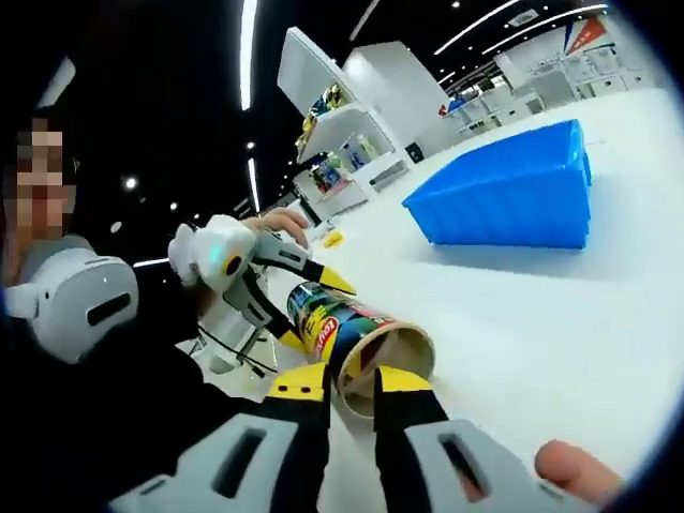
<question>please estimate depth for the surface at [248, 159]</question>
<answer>It's roughly 4.41 m from the lens.</answer>
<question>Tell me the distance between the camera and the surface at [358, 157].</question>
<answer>Roughly 1.42 m.</answer>
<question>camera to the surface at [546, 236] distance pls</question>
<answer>Around 0.14 m.</answer>
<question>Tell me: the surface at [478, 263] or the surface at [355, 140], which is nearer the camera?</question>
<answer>The surface at [478, 263] is closest.</answer>
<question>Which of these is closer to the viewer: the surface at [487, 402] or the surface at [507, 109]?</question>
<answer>That's the surface at [487, 402].</answer>
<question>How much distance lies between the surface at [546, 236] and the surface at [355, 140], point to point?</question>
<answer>Around 1.42 m.</answer>
